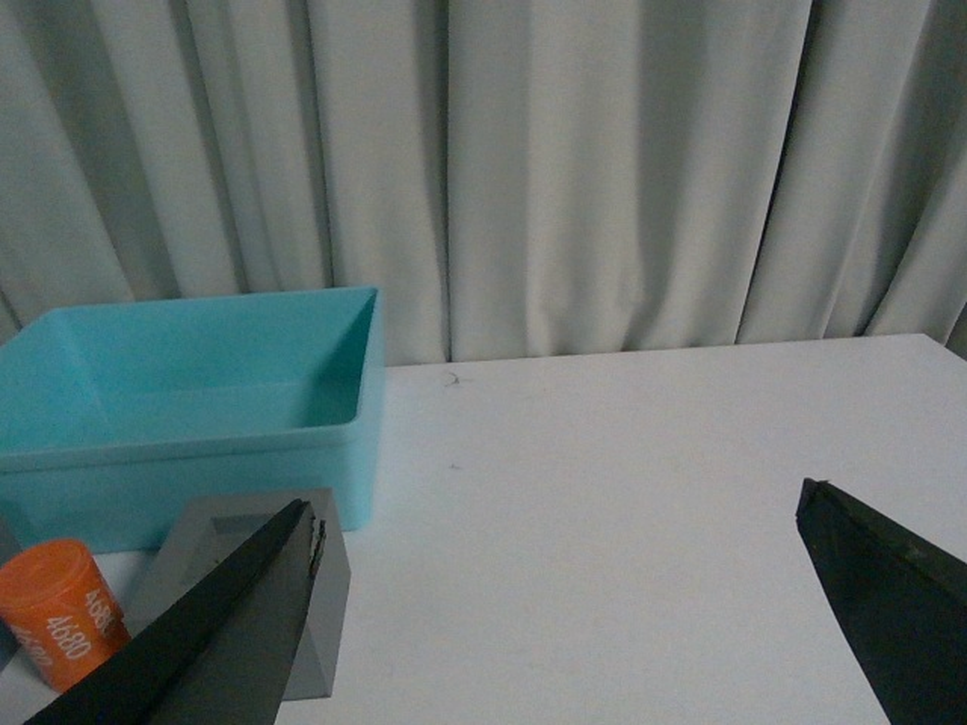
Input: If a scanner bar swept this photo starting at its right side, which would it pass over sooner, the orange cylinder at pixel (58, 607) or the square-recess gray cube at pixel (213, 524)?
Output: The square-recess gray cube
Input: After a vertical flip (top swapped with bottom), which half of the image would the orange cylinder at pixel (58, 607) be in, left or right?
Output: Left
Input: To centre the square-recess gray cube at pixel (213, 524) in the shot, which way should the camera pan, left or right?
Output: Left
